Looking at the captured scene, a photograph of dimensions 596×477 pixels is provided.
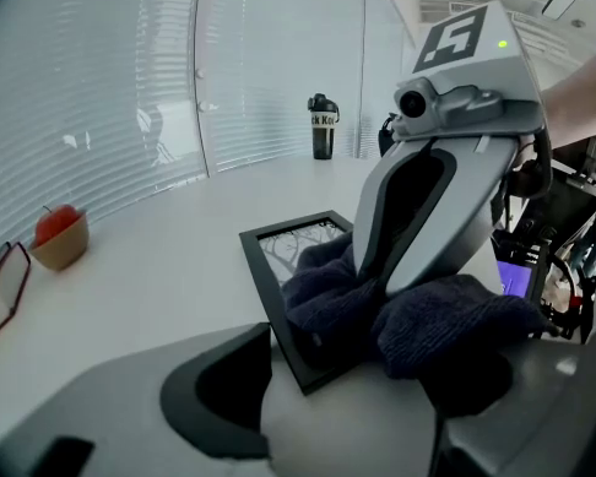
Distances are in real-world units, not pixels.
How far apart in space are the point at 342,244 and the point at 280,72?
2.612 feet

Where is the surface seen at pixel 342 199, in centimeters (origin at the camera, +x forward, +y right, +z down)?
(31.0, 7.7, -6.9)

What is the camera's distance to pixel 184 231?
253mm

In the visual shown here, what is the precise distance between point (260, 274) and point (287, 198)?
0.669 ft

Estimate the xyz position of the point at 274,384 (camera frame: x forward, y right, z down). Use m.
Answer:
(0.090, -0.016, 0.082)

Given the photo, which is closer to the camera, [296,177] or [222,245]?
[222,245]

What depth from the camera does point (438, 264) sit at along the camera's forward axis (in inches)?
3.20

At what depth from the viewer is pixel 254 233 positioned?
20.0 cm

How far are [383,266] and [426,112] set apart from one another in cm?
11.8

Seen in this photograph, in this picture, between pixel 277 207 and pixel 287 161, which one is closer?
pixel 277 207

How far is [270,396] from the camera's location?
8.4 cm

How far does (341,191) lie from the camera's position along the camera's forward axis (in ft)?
1.13

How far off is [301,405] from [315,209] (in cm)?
24.3

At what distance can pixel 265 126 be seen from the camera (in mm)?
637

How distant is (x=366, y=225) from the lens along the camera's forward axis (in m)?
0.12

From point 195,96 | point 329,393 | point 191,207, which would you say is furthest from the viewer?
point 195,96

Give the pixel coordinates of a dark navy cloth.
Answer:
[443,323]

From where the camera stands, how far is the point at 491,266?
0.14 metres
